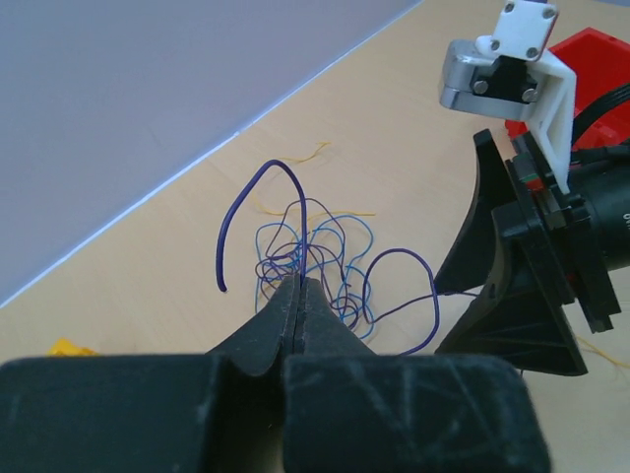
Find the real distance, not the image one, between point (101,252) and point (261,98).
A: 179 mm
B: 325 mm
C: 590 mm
B

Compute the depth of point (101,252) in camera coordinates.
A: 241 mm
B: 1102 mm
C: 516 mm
C

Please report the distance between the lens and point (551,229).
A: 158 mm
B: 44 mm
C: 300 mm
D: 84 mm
A

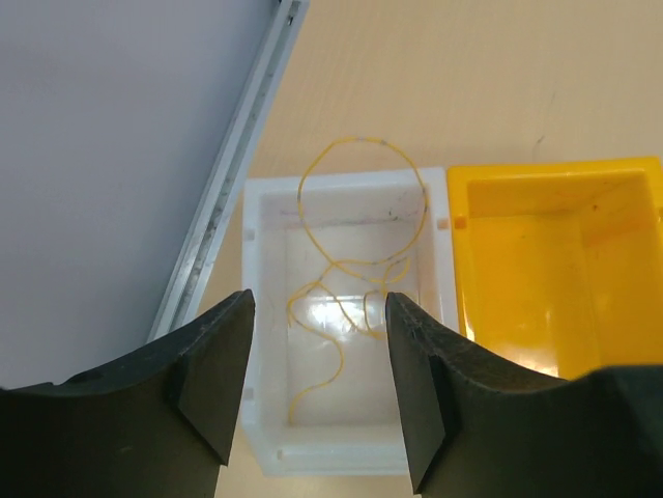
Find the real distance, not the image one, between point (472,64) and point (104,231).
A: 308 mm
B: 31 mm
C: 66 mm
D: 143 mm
A

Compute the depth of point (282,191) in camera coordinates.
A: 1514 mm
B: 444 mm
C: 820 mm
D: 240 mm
D

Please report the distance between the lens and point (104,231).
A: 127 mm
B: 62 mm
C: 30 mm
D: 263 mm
D

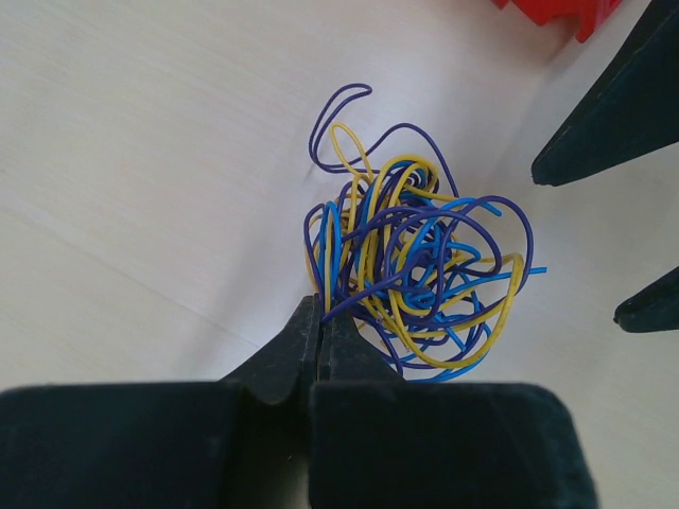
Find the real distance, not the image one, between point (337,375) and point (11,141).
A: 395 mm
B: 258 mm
B

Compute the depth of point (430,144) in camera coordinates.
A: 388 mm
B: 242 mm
B

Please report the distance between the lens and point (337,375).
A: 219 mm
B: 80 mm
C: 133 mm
B

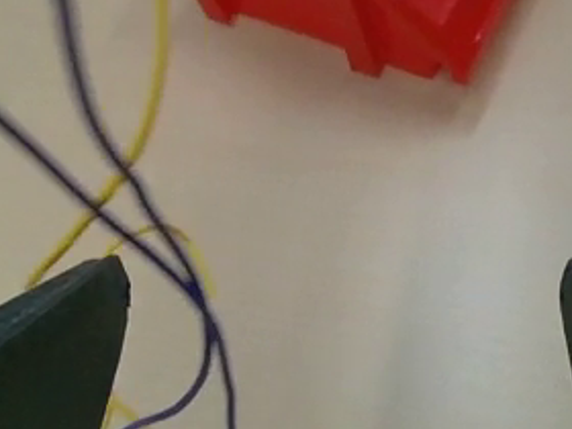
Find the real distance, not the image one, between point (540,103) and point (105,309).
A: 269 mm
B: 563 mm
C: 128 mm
A

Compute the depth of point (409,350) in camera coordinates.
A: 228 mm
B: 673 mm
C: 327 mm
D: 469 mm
C

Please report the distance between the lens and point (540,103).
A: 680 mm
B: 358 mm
B

